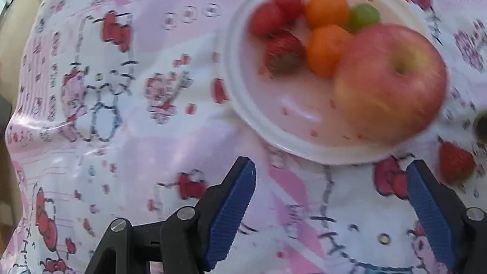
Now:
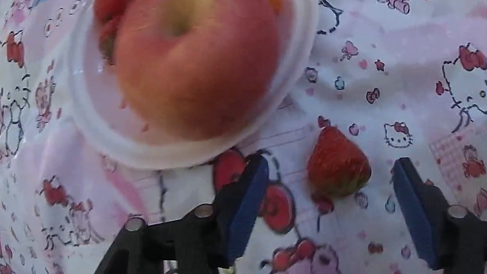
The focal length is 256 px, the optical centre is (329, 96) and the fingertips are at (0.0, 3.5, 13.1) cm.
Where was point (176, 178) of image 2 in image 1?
[341, 173]
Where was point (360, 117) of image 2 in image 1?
[458, 137]
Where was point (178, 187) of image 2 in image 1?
[342, 181]
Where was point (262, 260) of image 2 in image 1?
[407, 229]
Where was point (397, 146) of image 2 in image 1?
[479, 156]
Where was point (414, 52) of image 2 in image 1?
out of view
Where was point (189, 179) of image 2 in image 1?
[353, 175]
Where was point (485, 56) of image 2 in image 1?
out of view
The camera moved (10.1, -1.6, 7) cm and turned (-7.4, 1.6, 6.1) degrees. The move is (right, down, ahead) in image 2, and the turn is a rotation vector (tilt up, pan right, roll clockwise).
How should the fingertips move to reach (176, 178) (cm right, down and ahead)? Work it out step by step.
Match in image 1: (341, 173)
Lens distortion: too large to triangulate
Depth by eye ≈ 12.7 cm
Right of the camera ≈ -9.1 cm
Down from the camera ≈ 4.9 cm
Offset = (right, down, depth) − fingertips = (-9.1, 4.9, 12.7) − (0.0, 3.5, 13.1) = (-9.1, 1.4, -0.4) cm
Between the fingers? no
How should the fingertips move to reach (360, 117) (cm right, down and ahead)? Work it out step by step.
Match in image 1: (458, 137)
Lens distortion: too large to triangulate
Depth by eye ≈ 15.4 cm
Right of the camera = (x − centre x) × depth / focal length = (360 − 329) × 15.4 / 256 = 1.9 cm
Down from the camera = (y − centre y) × depth / focal length = (117 − 96) × 15.4 / 256 = 1.3 cm
Offset = (right, down, depth) − fingertips = (1.9, 1.3, 15.4) − (0.0, 3.5, 13.1) = (1.9, -2.2, 2.3) cm
Between the fingers? no
